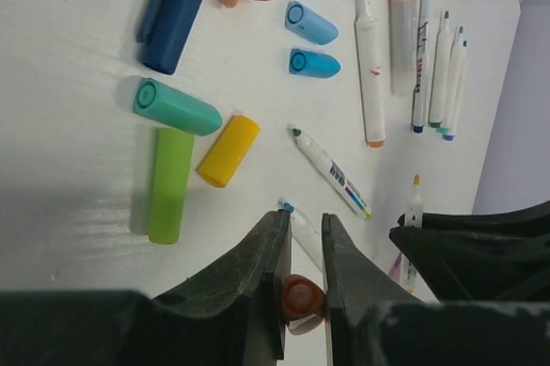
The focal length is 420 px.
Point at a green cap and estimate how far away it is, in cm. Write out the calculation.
Position in the image: (173, 143)
Opposite edges: (165, 243), (176, 130)
Size in the image = √((176 - 165)² + (243 - 130)²) = 114 px
True size ≈ 4.1 cm
Distance from the camera = focal length × true size / size in the image = 420 × 4.1 / 114 = 15.1 cm
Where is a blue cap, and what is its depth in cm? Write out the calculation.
Position in the image: (304, 21)
Opposite edges: (302, 37), (317, 13)
Size in the image = √((317 - 302)² + (37 - 13)²) = 28 px
True size ≈ 1.3 cm
Distance from the camera = focal length × true size / size in the image = 420 × 1.3 / 28 = 19.5 cm
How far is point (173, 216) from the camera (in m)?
0.15
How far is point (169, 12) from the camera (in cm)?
13.2
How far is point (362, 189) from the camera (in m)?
0.32
